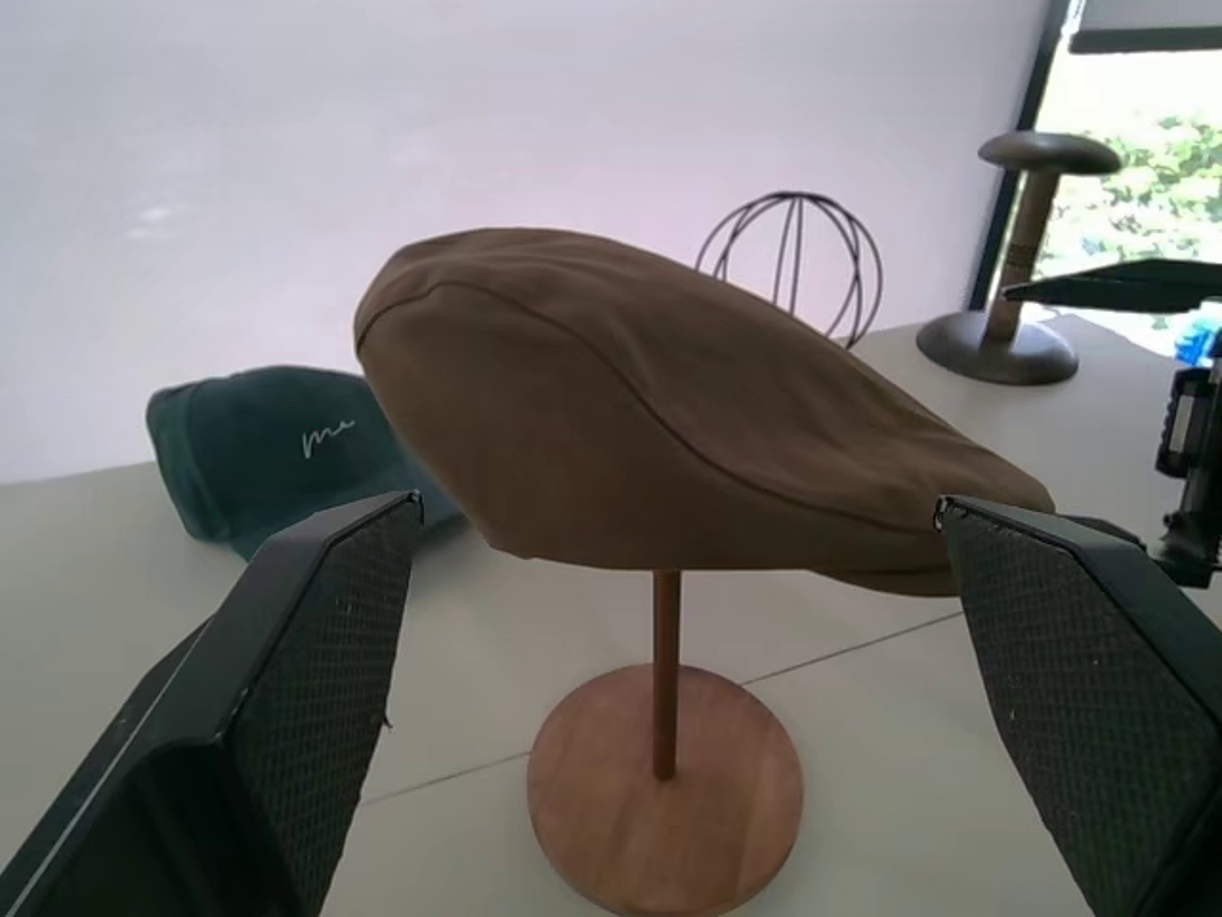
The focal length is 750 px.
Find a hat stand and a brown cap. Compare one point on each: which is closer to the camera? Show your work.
Hat stand: pixel (663, 778), depth ≈ 37.2 cm
Brown cap: pixel (617, 409), depth ≈ 17.8 cm
Depths: 17.8 < 37.2
Closer to the camera: brown cap
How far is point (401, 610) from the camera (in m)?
0.10
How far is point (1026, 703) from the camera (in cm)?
8.4
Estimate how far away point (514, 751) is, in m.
0.40
